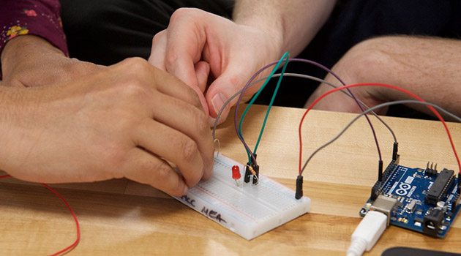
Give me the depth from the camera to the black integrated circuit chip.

408 millimetres.

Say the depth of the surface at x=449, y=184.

413 millimetres.

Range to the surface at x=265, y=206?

404 millimetres.

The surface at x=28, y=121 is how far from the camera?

392 millimetres.

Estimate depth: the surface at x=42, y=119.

392 millimetres.

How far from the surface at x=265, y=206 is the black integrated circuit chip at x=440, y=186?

103 millimetres.

